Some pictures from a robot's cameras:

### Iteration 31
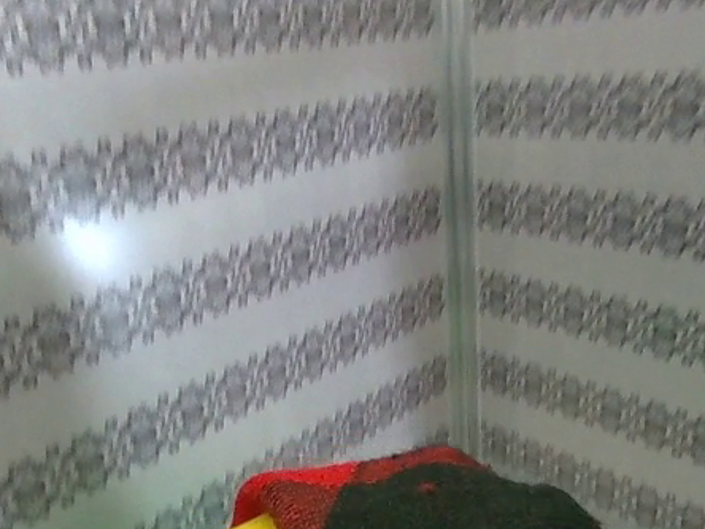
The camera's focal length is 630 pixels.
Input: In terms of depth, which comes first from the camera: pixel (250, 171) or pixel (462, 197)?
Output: Pixel (250, 171).

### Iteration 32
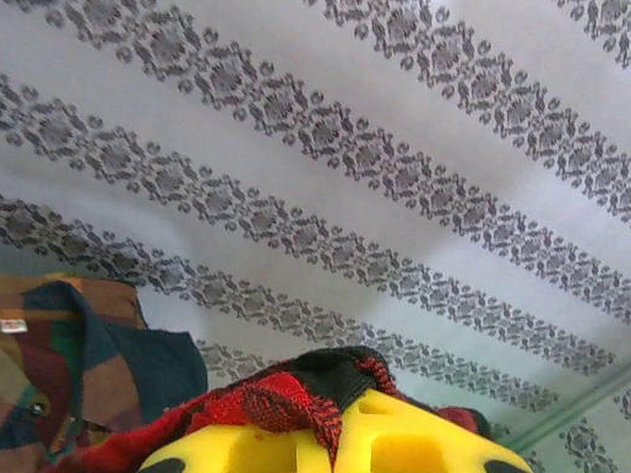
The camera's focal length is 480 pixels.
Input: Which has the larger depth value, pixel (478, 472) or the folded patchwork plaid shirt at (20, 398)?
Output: The folded patchwork plaid shirt at (20, 398).
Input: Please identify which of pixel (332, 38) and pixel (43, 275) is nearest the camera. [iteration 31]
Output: Pixel (43, 275).
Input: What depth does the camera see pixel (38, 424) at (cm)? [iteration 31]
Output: 57.2cm.
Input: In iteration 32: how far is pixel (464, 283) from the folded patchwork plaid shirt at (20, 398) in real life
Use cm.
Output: 56.1cm.
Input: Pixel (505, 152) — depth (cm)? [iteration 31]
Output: 85.8cm.
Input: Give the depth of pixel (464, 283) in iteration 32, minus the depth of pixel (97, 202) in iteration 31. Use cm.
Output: 12.8cm.
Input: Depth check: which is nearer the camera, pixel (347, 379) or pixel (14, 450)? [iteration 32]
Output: Pixel (347, 379).
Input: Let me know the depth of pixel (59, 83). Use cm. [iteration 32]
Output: 45.9cm.
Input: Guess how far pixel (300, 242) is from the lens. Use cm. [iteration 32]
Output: 61.9cm.
